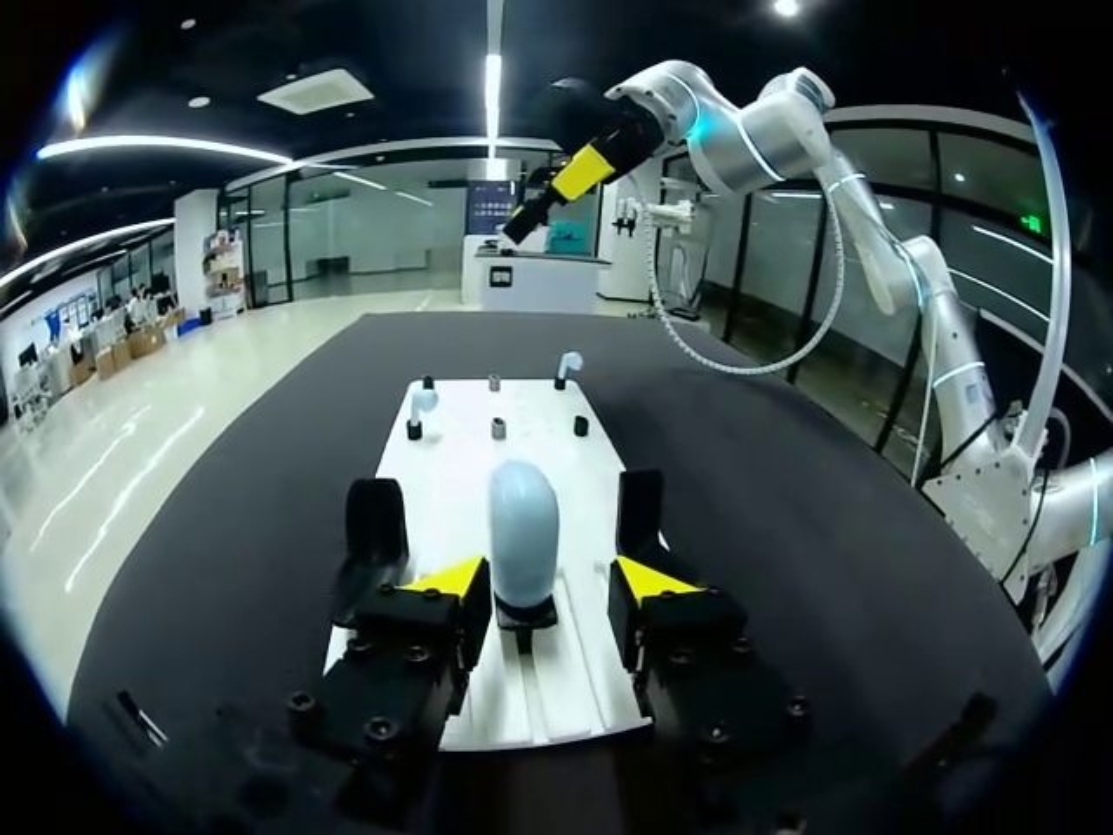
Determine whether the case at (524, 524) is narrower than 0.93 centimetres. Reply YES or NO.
NO.
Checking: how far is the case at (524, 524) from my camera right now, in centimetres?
10.3 centimetres.
